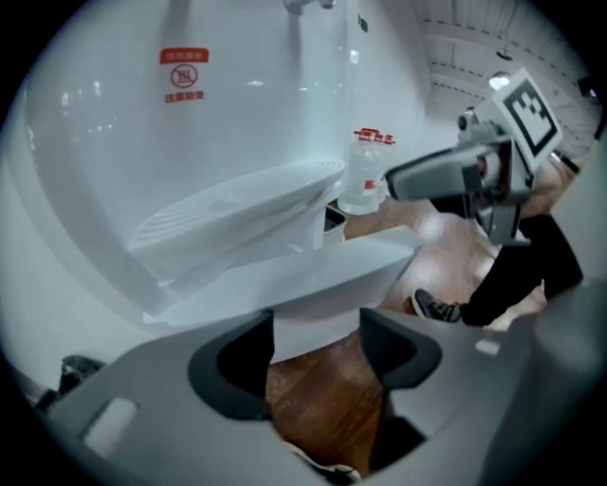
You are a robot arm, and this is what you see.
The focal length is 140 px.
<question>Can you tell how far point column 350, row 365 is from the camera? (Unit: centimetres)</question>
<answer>The depth is 30.9 centimetres.</answer>
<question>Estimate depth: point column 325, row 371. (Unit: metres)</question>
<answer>About 0.302 metres.</answer>
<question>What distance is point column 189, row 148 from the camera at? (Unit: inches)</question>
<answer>Close to 2.8 inches.</answer>
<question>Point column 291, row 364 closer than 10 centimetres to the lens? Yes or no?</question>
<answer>No</answer>
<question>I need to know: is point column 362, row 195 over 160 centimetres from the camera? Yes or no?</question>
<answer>No</answer>
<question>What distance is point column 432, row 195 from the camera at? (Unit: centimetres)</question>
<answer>Point column 432, row 195 sits about 9.5 centimetres away.</answer>
